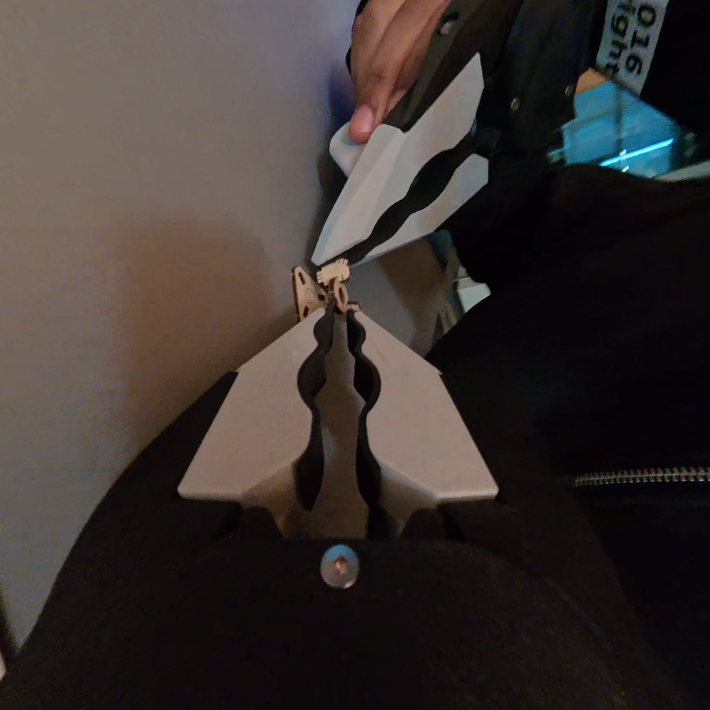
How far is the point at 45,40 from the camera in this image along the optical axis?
3.29 inches

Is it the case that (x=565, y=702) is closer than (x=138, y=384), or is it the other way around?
(x=565, y=702)

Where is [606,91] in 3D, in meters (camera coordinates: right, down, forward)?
(2.985, -3.159, 3.878)

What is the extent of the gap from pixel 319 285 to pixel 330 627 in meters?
0.155

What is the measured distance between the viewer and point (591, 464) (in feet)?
0.740

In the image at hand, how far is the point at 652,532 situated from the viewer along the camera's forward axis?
20.7cm

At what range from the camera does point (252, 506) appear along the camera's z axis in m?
0.064

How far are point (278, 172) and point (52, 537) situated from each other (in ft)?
0.539

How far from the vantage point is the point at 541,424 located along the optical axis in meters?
0.243

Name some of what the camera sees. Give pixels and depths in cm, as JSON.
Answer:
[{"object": "zipper", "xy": [653, 476], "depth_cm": 20.9}, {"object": "white sticker", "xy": [631, 23], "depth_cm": 12.9}, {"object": "silver hex screw", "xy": [338, 565], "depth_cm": 5.4}]

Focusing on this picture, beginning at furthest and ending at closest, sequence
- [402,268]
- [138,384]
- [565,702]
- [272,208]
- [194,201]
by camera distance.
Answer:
[402,268]
[272,208]
[194,201]
[138,384]
[565,702]

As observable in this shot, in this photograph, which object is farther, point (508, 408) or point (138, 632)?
point (508, 408)

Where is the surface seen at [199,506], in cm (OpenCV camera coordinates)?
(-3.0, 2.8, 6.2)

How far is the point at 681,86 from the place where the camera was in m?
0.124

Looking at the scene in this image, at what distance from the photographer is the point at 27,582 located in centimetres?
7.5

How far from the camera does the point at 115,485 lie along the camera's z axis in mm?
64

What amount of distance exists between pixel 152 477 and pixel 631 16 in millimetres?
227

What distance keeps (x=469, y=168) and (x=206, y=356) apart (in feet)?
0.495
